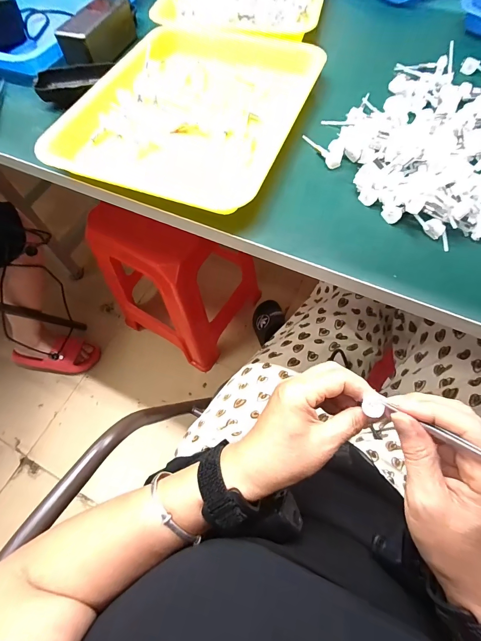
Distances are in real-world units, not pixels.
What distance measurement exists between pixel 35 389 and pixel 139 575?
0.978 meters

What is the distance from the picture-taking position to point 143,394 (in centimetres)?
101.7

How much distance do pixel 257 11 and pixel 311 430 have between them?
61.0 cm

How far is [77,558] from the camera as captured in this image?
25.2 centimetres

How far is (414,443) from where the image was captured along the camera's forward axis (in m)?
0.221

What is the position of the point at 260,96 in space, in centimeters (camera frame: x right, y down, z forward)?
(2.6, -29.7, 42.0)

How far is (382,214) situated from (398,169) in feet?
0.156

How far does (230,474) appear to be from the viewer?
0.249 meters

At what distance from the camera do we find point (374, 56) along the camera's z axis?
45.4cm

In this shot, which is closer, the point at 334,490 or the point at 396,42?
the point at 334,490

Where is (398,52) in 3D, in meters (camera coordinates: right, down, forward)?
(0.229, -0.388, 0.459)

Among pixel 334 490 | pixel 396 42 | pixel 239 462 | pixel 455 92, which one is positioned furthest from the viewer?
pixel 396 42

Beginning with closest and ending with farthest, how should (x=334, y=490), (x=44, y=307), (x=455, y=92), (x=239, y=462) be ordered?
(x=239, y=462), (x=334, y=490), (x=455, y=92), (x=44, y=307)

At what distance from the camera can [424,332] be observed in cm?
47.8

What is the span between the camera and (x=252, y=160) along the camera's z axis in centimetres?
37.3

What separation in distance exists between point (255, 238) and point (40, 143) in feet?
0.881

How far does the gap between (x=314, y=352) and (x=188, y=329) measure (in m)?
0.420

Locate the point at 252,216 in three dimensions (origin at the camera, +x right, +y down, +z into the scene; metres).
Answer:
(0.013, -0.110, 0.336)

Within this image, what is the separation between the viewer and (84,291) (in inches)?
48.88

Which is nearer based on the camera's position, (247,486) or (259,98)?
(247,486)

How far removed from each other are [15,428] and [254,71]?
1129 millimetres

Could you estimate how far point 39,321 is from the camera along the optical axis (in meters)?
0.973

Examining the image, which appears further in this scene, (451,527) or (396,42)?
(396,42)
